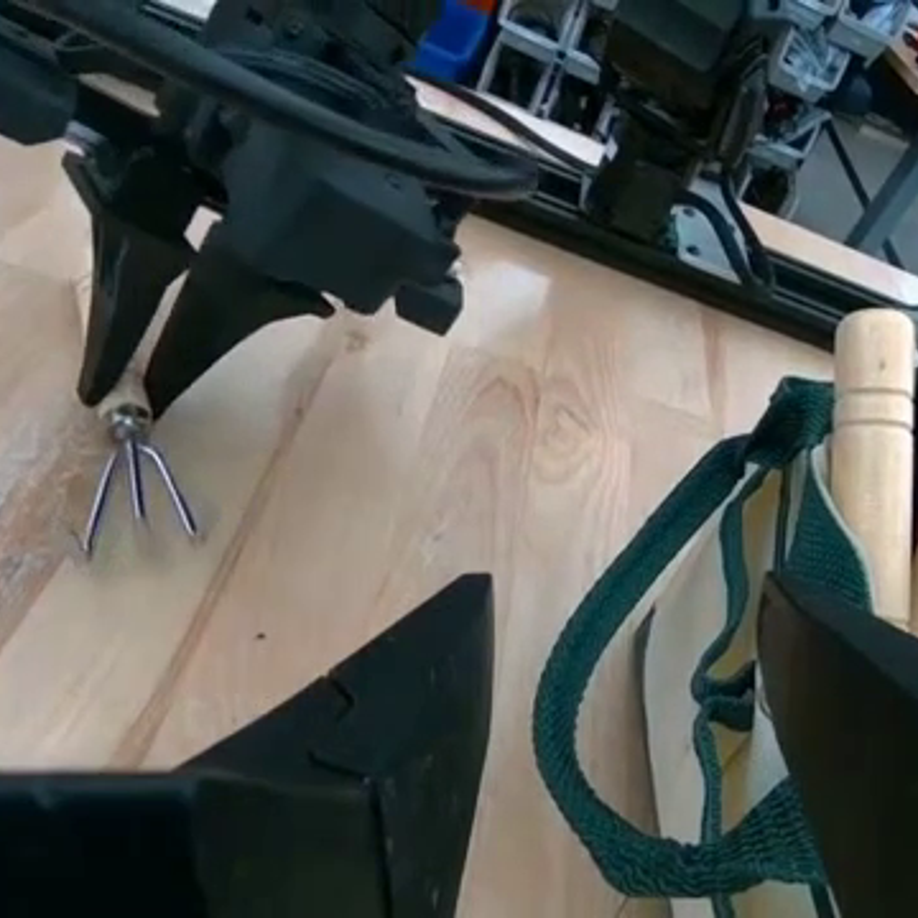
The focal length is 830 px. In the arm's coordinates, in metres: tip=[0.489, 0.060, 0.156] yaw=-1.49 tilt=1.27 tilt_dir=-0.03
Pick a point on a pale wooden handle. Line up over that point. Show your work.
Pale wooden handle: pixel (126, 399)
Spot straight below the gripper: below the image
Offset right in the image ≈ -0.120 m
Offset up in the image ≈ 0.161 m
Image right, in the arm's axes = (cos(yaw), sin(yaw)) = (cos(-1.49), sin(-1.49)) = (0.081, -0.997)
Image up, in the arm's axes = (-sin(yaw), cos(yaw)) = (0.997, 0.081)
Move = offset right × image right + offset up × image up = -0.120 × (0.081, -0.997) + 0.161 × (0.997, 0.081) = (0.151, 0.133) m
Goal = tip + move = (0.489, 0.060) + (0.151, 0.133) = (0.640, 0.193) m
Length of the move = √(0.151² + 0.133²) = 0.201 m
Lined up before the move (within 0.02 m)? 0.201 ≥ 0.02, so no
